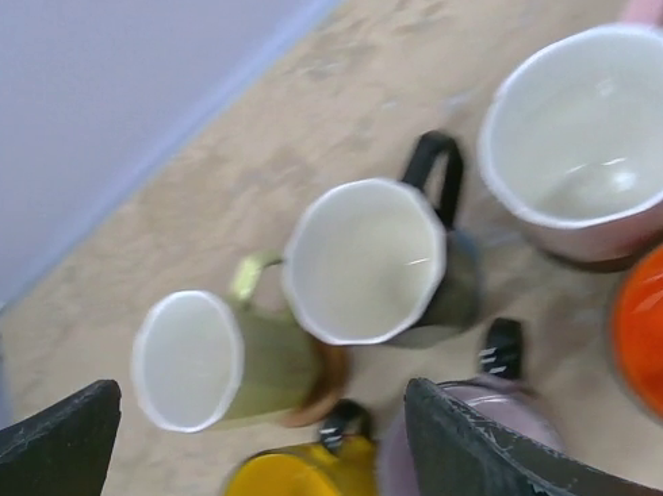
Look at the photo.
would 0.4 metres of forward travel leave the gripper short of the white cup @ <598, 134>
no

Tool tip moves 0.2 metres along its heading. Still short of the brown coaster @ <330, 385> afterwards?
no

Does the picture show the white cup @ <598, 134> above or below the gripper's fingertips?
above

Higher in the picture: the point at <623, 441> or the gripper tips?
the gripper tips

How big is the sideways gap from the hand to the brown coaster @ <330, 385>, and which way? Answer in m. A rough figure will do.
0.04 metres to the right

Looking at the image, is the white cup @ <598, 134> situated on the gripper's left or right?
right

